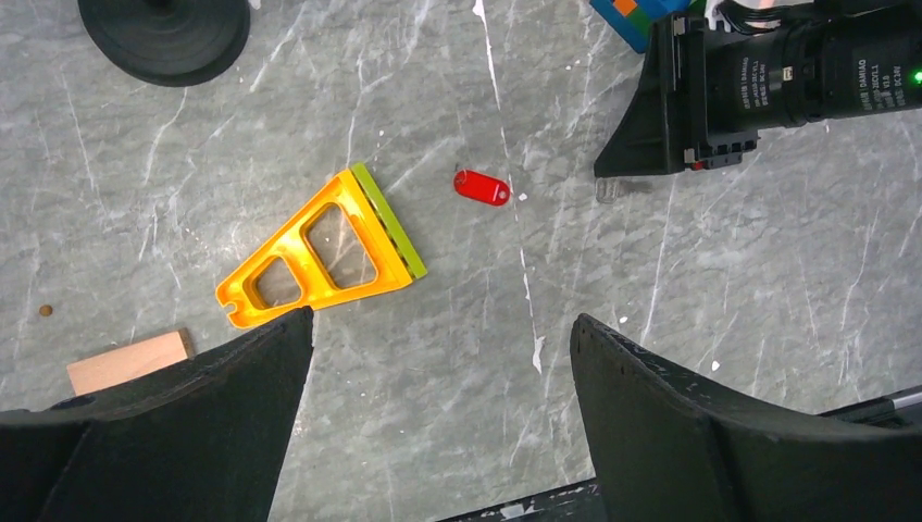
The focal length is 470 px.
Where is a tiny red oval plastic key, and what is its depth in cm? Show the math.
Pixel: (478, 187)
Opposite edges: (455, 178), (508, 197)
Size in the image = √((508 - 455)² + (197 - 178)²) = 56 px
Real size ≈ 4.8 cm
Distance from the camera = focal length × real size / size in the image = 470 × 4.8 / 56 = 40.3 cm
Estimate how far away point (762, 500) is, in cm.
5.7
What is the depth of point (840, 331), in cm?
47.0
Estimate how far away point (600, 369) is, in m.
0.117
